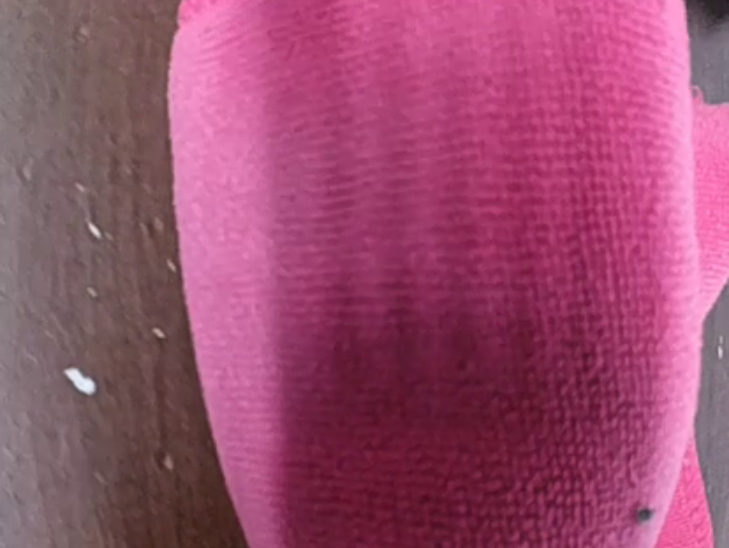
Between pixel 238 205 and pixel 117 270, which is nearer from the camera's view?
pixel 238 205

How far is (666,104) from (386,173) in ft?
0.09

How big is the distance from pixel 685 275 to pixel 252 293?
0.04 metres

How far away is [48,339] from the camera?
86 mm

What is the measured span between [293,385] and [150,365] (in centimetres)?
4.2

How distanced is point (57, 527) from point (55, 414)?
0.063ft

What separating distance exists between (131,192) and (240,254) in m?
0.04

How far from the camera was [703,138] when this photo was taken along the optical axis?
0.10m

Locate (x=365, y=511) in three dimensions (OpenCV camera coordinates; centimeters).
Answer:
(0.0, 2.3, 5.5)

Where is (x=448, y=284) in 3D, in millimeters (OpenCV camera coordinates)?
(8, 1, 54)

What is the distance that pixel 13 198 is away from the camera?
0.275ft

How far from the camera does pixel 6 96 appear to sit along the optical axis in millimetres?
83

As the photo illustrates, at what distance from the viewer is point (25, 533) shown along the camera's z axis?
0.270 ft

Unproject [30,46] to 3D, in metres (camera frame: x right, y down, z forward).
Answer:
(-0.056, -0.038, 0.084)

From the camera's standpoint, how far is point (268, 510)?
6.2 centimetres

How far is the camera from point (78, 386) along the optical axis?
0.09 meters

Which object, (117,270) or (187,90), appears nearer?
(187,90)

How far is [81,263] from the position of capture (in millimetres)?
88

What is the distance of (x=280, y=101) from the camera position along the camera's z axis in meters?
0.06

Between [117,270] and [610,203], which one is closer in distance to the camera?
[610,203]
